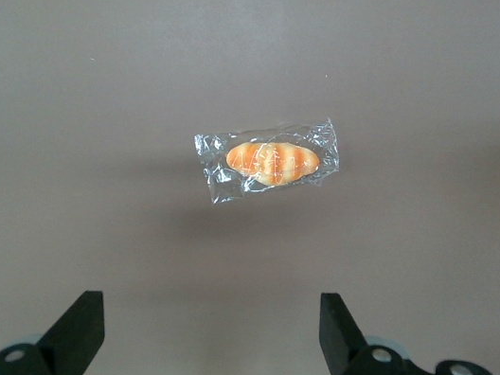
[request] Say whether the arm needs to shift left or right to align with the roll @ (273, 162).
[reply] Right.
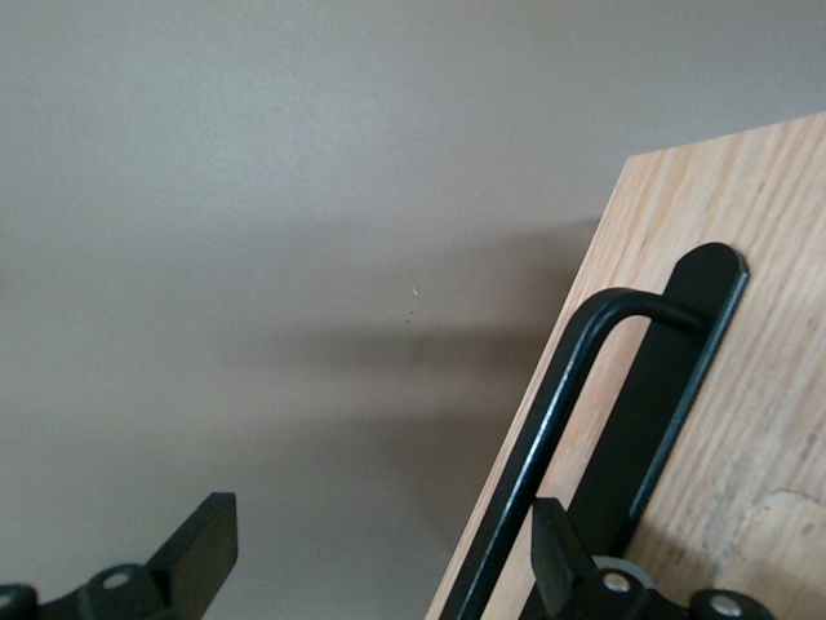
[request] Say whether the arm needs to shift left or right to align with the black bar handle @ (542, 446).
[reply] Right.
